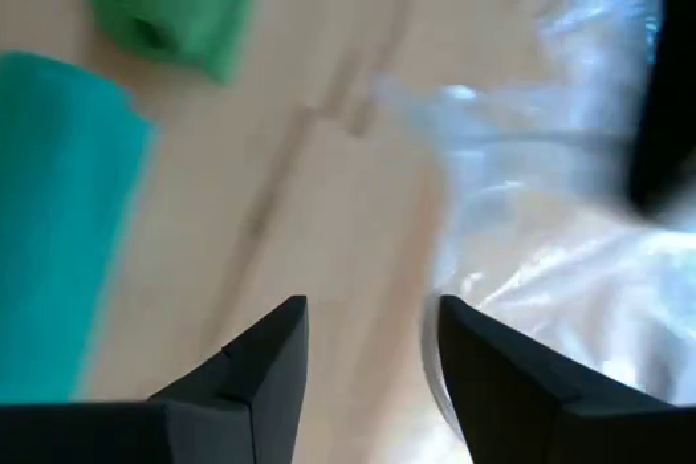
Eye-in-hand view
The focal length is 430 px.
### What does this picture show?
Two black gripper fingers are above a light wooden surface with clear, shiny plastic on the right and teal and green items on the left.

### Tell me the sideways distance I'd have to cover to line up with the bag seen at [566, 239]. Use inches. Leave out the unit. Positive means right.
7.1

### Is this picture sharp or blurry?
Mostly blurry

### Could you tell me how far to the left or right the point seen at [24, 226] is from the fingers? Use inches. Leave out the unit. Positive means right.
-4.0

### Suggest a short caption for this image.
Gripper beside clear plastic on wood

